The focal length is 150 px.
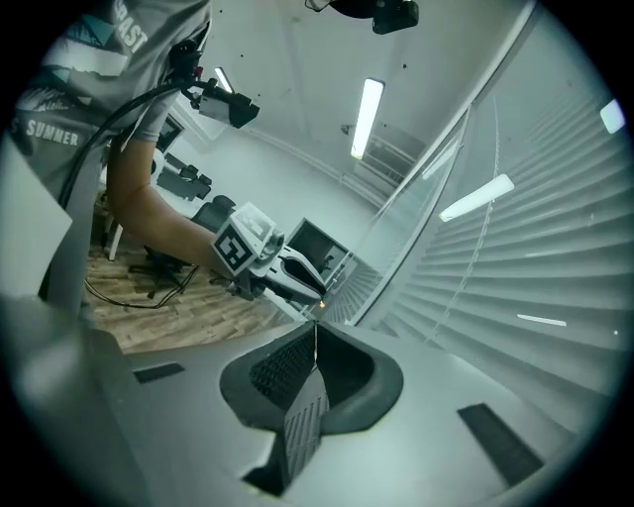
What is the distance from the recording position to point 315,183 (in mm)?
3250

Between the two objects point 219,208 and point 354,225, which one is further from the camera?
point 354,225

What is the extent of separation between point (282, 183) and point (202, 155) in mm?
2998

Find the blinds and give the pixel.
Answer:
[535, 256]

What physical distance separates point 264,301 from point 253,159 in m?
3.450

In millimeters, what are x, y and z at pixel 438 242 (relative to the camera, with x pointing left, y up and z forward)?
(-272, 16, 284)

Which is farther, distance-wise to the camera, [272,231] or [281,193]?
[281,193]

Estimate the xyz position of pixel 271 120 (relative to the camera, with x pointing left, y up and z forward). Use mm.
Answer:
(1206, 3373, 3099)

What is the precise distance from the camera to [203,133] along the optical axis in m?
3.043

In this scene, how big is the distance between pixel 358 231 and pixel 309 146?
2316 millimetres

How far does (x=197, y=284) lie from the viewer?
1.741 m

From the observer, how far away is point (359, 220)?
314.8cm

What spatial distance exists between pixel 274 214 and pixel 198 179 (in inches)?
85.61

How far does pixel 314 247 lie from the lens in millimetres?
3357

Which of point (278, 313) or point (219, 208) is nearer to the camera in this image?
point (219, 208)

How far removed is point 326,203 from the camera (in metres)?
3.225

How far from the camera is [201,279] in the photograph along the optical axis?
1.903 metres

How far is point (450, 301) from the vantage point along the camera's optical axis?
0.524ft
